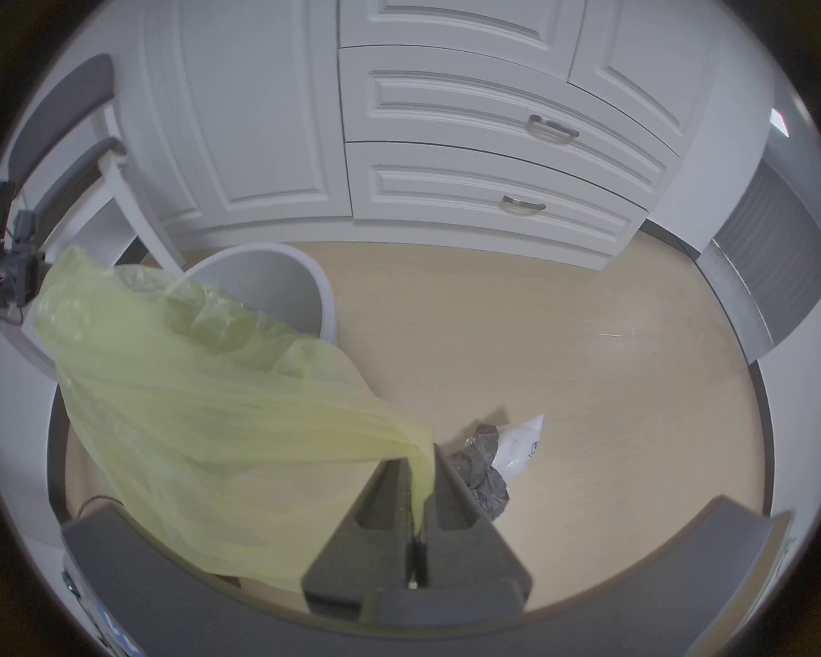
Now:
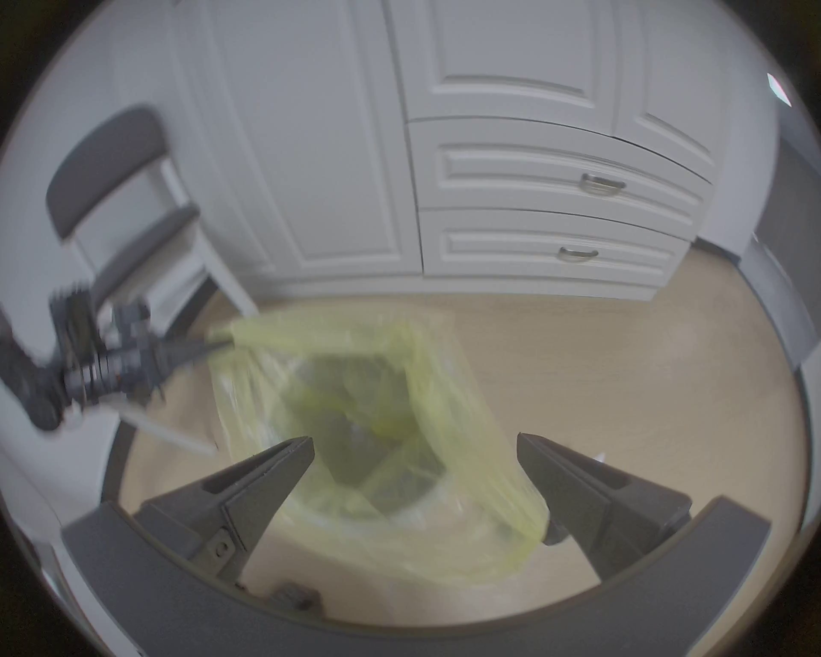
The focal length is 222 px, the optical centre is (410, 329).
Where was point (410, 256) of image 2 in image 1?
[338, 197]
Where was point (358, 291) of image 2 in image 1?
[286, 238]
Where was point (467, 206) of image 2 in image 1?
[399, 139]
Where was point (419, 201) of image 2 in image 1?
[346, 132]
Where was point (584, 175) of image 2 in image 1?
[532, 116]
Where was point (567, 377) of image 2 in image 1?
[503, 333]
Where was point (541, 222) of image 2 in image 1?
[481, 164]
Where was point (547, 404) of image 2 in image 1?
[479, 360]
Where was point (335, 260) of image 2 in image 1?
[260, 201]
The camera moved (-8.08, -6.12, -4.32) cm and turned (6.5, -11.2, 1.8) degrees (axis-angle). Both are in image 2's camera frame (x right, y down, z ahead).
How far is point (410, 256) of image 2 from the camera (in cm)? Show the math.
In image 1: (338, 197)
Lens distortion: too large to triangulate
Depth by eye: about 54.8 cm
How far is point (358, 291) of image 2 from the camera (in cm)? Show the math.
In image 1: (286, 238)
Lens distortion: too large to triangulate
Depth by eye: about 67.9 cm
